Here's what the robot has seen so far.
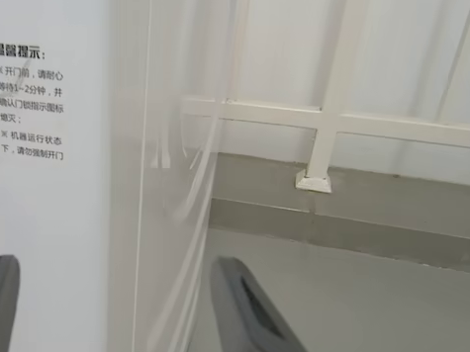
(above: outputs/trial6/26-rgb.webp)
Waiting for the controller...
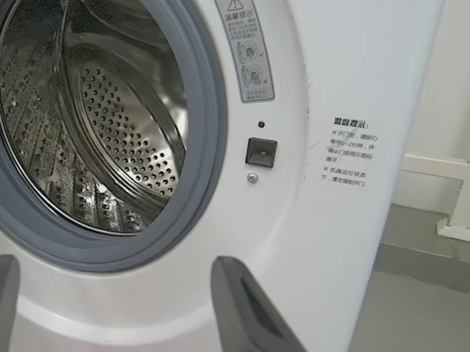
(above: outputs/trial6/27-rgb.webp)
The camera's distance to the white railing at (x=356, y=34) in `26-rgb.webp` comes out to 98.5 cm.
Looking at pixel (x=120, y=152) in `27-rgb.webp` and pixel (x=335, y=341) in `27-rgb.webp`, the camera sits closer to pixel (x=335, y=341) in `27-rgb.webp`.
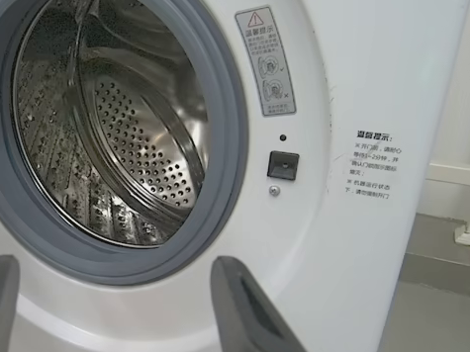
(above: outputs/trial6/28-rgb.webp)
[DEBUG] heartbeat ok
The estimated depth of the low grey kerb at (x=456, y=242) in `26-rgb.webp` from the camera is 108.8 cm.
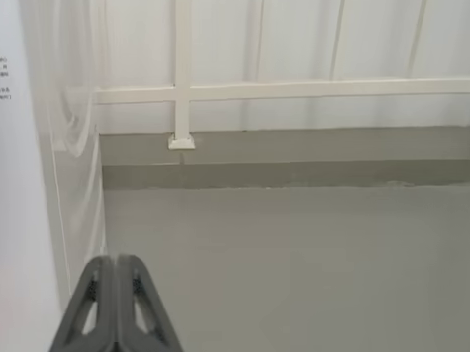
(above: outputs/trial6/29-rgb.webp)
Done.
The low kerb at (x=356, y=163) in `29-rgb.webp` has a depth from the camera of 139.9 cm.
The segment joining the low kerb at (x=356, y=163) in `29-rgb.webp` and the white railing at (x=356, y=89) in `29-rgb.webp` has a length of 20.2 cm.
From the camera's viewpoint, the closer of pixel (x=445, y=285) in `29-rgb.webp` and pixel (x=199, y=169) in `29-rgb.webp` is pixel (x=445, y=285) in `29-rgb.webp`.
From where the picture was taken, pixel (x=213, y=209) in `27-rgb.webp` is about 44.1 cm away.
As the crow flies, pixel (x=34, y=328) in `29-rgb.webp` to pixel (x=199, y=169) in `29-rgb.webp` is 85.1 cm.
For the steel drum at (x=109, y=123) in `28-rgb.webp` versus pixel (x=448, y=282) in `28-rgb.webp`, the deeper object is pixel (x=448, y=282) in `28-rgb.webp`.
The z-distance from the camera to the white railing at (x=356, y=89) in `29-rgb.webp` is 143.3 cm.
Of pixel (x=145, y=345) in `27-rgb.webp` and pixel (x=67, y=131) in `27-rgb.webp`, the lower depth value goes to pixel (x=145, y=345) in `27-rgb.webp`.
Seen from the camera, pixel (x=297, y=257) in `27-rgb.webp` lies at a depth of 40.9 cm.
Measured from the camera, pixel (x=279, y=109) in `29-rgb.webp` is 155.3 cm away.
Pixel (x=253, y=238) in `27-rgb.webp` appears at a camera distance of 43.4 cm.
